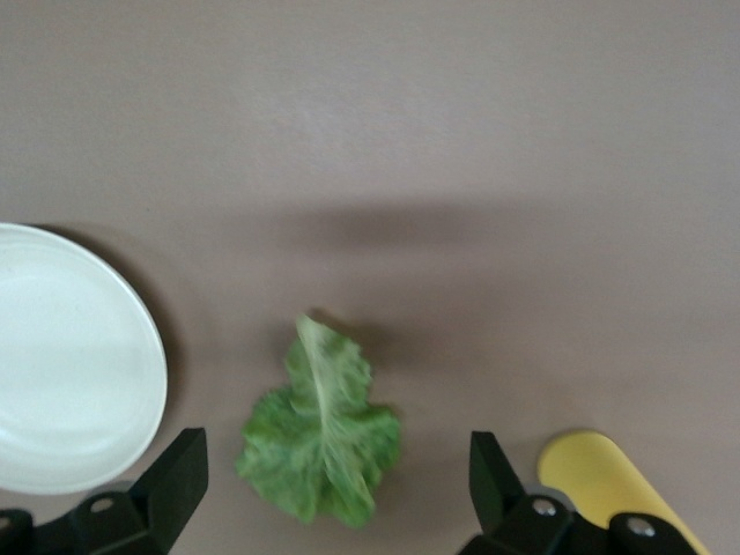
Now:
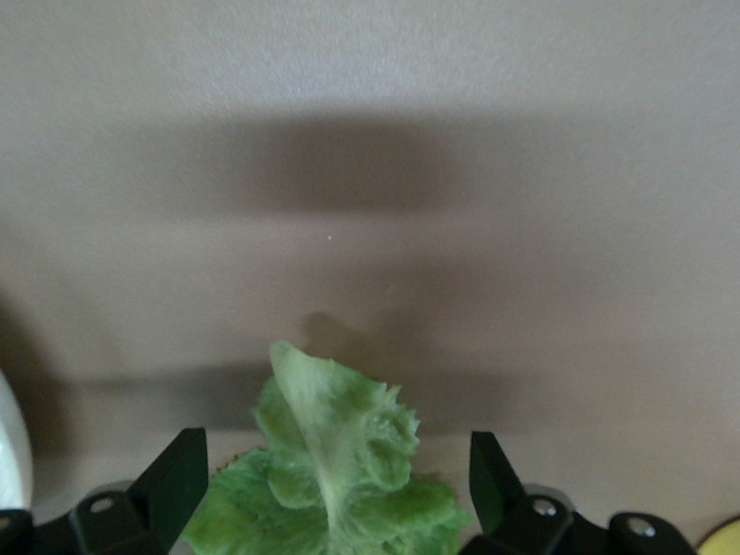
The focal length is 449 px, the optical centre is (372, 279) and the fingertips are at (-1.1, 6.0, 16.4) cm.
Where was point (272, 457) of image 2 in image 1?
[292, 388]
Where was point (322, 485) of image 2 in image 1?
[319, 396]
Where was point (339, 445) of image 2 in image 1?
[328, 372]
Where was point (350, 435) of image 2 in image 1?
[333, 367]
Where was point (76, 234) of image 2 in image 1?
[200, 264]
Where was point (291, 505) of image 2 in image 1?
[301, 412]
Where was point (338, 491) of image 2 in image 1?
[327, 402]
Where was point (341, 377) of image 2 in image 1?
[330, 335]
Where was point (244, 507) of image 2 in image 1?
[274, 420]
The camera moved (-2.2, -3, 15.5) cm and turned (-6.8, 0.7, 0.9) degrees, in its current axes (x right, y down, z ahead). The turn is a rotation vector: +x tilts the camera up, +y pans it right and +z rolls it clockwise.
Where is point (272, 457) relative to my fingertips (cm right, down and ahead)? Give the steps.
In image 1: (292, 388)
Lens distortion: small
Corrected for the turn = (292, 388) rotated by (6.8, -0.7, -0.9) degrees = (289, 334)
Shift in y = 334 - 457 = -123 px
Pixels from centre = 334 - 279 = 55 px
Depth = (focal length * move down - pixels from centre * move ahead) / shift = (449 * (-3) - 55 * 15.5) / (-123) = (-1347 - 852.5) / (-123) = -2199.5 / (-123) = 17.9 cm
Right of the camera = (x - centre x) * depth / focal length = (272 - 372) * 17.9 / 449 = -4.0 cm
Down from the camera = (y - centre y) * depth / focal length = (457 - 279) * 17.9 / 449 = 7.1 cm
From the fingertips = (right, down, depth) - fingertips = (-4.0, 7.1, 17.9) - (-1.1, 6.0, 16.4) = (-2.9, 1.1, 1.5) cm
Is that point where the fingertips would close? maybe
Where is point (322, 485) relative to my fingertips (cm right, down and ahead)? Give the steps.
In image 1: (319, 396)
Lens distortion: small
Corrected for the turn = (319, 396) rotated by (6.8, -0.7, -0.9) degrees = (316, 342)
Shift in y = 342 - 485 = -143 px
Pixels from centre = 342 - 279 = 63 px
Depth = (focal length * move down - pixels from centre * move ahead) / shift = (449 * (-3) - 63 * 15.5) / (-143) = (-1347 - 976.5) / (-143) = -2323.5 / (-143) = 16.2 cm
Right of the camera = (x - centre x) * depth / focal length = (322 - 372) * 16.2 / 449 = -1.8 cm
Down from the camera = (y - centre y) * depth / focal length = (485 - 279) * 16.2 / 449 = 7.4 cm
From the fingertips = (right, down, depth) - fingertips = (-1.8, 7.4, 16.2) - (-1.1, 6.0, 16.4) = (-0.7, 1.4, -0.2) cm
Is that point where the fingertips would close? maybe
